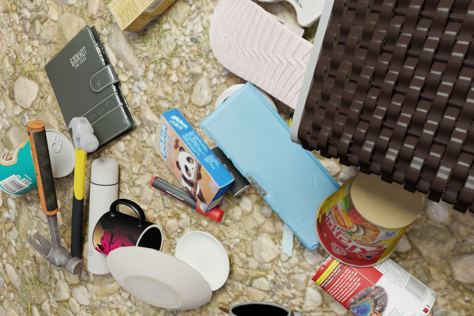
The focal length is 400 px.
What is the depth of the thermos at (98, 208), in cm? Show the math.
Edges: (106, 157), (98, 274)
Real span across the view: about 22.7 cm
Span in pixels = sqrt((106 - 98)^2 + (274 - 157)^2) = 117 px
Distance from the camera = focal length * real span / span in pixels = 400 * 22.7 / 117 = 77.6 cm
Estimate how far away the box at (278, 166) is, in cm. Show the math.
Edges: (206, 117), (318, 245)
Real span across the view: about 23.4 cm
Span in pixels = sqrt((318 - 206)^2 + (245 - 117)^2) = 170 px
Distance from the camera = focal length * real span / span in pixels = 400 * 23.4 / 170 = 55.1 cm
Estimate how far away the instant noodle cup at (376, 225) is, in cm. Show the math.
Edges: (396, 183), (340, 262)
Real span across the view: about 10.8 cm
Span in pixels = sqrt((396 - 340)^2 + (262 - 183)^2) = 97 px
Distance from the camera = focal length * real span / span in pixels = 400 * 10.8 / 97 = 44.5 cm
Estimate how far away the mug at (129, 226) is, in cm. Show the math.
Edges: (92, 233), (162, 233)
Real span across the view: about 12.5 cm
Span in pixels = 162 - 92 = 70 px
Distance from the camera = focal length * real span / span in pixels = 400 * 12.5 / 70 = 71.4 cm
